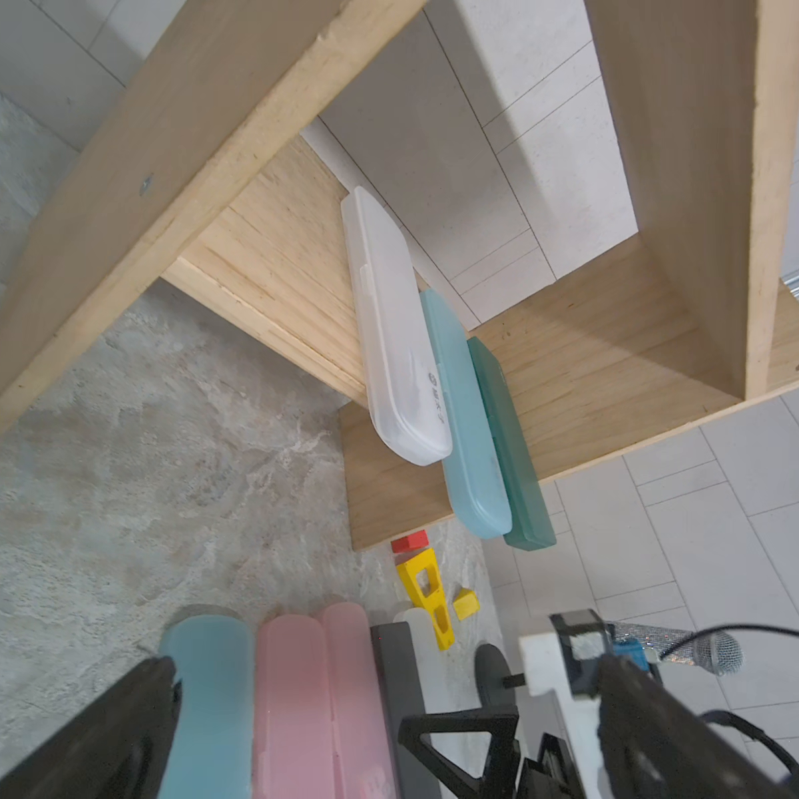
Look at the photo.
| TCP move to the pink case at (363, 756) (L/R, U/D, F/B) (metres; positive means left and down and forward) | +0.023, +0.367, +0.180 |
| left/right shift for the teal case at (474, 478) (metres; use signs: + is left) | -0.060 |
| fingertip plane to the teal case at (474, 478) (metres) | 0.195 |
